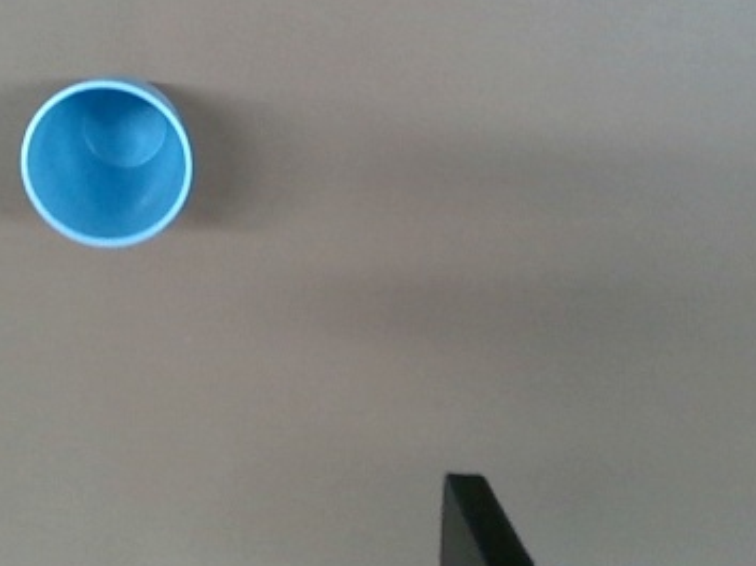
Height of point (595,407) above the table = 0.0 centimetres
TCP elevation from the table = 33.1 centimetres
